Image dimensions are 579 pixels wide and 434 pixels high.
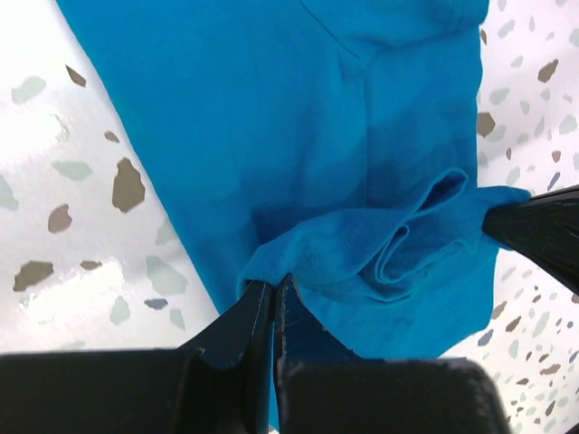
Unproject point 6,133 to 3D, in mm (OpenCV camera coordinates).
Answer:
(-117, -35, 141)

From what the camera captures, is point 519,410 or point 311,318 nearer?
point 311,318

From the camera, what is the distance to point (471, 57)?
202 millimetres

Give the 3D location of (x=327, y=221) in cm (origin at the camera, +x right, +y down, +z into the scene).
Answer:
(1.4, 0.1, 15.1)

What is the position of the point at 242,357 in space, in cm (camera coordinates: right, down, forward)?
(-0.9, 2.5, 6.3)

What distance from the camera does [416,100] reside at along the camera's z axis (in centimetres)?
20.2

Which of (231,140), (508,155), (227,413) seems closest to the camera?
(227,413)

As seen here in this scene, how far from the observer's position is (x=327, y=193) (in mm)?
194

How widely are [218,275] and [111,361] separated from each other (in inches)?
6.20

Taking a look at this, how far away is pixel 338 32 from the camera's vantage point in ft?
0.57

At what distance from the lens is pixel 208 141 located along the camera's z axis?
0.17 meters

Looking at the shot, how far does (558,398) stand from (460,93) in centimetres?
37.1

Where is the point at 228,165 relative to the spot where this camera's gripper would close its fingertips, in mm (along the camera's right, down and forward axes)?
(-25, -51, 28)

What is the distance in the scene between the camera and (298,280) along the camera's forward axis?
0.14 metres

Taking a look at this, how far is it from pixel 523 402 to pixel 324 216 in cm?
35.3

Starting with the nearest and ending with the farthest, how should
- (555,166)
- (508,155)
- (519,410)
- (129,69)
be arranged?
(129,69)
(508,155)
(555,166)
(519,410)

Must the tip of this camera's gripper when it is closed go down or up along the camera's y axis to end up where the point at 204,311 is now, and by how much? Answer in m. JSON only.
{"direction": "down", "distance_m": 0.027}

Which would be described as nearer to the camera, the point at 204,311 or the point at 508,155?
the point at 204,311

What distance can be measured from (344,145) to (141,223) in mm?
112

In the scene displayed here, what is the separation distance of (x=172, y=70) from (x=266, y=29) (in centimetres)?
4.8

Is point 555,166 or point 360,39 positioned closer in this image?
point 360,39

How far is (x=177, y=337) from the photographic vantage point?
19.5 cm

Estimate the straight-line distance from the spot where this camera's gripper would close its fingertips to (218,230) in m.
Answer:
0.05

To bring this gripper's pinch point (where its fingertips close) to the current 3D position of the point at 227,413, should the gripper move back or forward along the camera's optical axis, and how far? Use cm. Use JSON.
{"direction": "back", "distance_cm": 9.6}

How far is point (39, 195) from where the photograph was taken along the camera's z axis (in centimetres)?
15.2

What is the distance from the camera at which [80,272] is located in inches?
6.57

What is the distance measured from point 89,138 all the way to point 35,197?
34 mm
